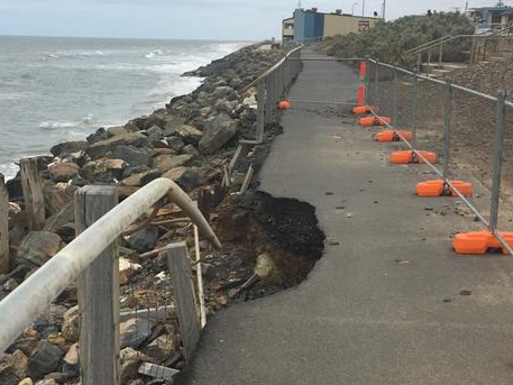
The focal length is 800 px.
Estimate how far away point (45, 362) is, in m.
6.574
